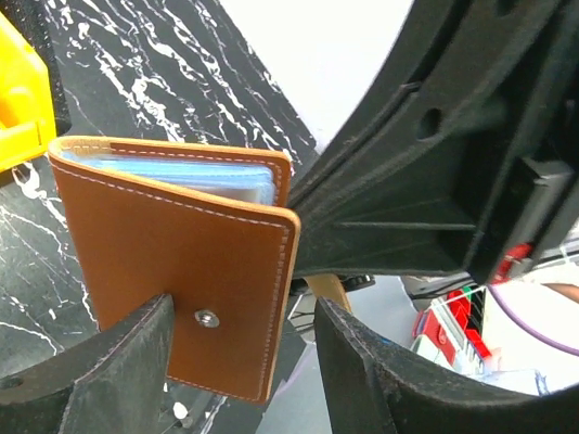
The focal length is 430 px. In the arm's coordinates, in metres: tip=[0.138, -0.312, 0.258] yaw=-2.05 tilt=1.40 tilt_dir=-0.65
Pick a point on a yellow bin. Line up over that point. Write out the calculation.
Yellow bin: at (9, 72)
Where the gripper would land: (19, 385)
Gap right in the image ≈ -0.074 m
Gap up in the image ≈ 0.210 m
Image right, in the arm's axes = (cos(yaw), sin(yaw)) = (cos(-2.05), sin(-2.05)) = (-0.461, -0.887)
Image up, in the arm's axes = (-sin(yaw), cos(yaw)) = (0.887, -0.461)
Move = gap right * image right + gap up * image up = -0.074 * (-0.461, -0.887) + 0.210 * (0.887, -0.461) = (0.220, -0.031) m
New position = tip + move = (0.138, -0.312) + (0.220, -0.031) = (0.358, -0.343) m
Length of the move = sqrt(0.220^2 + (-0.031)^2) = 0.222 m
Lined up to begin with (within 0.02 m)? 0.222 >= 0.02, so no
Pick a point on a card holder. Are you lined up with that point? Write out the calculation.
Card holder: at (151, 238)
Where the gripper would land: (19, 385)
Gap right in the image ≈ -0.040 m (measured parallel to the ground, though from here the point appears right of the landing spot)
Gap up in the image ≈ 0.011 m
Image right, in the arm's axes = (cos(yaw), sin(yaw)) = (cos(-2.05), sin(-2.05)) = (-0.461, -0.887)
Image up, in the arm's axes = (-sin(yaw), cos(yaw)) = (0.887, -0.461)
Move = gap right * image right + gap up * image up = -0.040 * (-0.461, -0.887) + 0.011 * (0.887, -0.461) = (0.028, 0.030) m
New position = tip + move = (0.138, -0.312) + (0.028, 0.030) = (0.166, -0.282) m
Length of the move = sqrt(0.028^2 + 0.030^2) = 0.041 m
Lined up (within 0.02 m)? 0.041 >= 0.02, so no
